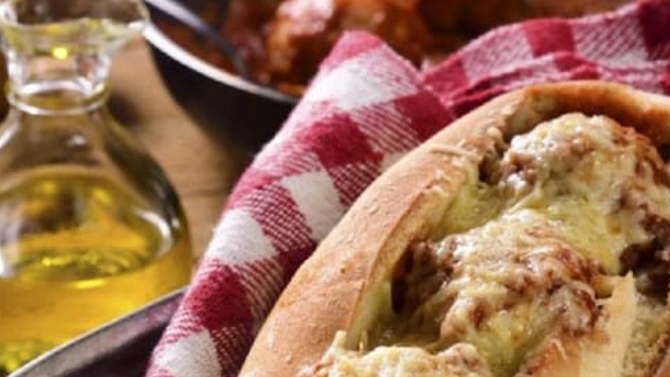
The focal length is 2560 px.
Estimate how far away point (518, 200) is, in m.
0.710
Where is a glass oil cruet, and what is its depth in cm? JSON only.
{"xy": [43, 183], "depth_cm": 85.0}
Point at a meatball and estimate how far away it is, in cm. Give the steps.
Location: (334, 18)
Edges: (266, 40), (414, 11)
Size in pixels = √((414 - 266)² + (40 - 11)²) = 151 px
Real size ≈ 5.8 cm
Depth = focal length × real size / size in pixels = 2560 × 5.8 / 151 = 98.3 cm
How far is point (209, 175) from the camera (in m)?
1.015
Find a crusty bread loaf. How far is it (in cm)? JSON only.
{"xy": [475, 336], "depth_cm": 67.0}
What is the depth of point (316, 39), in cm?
96.5
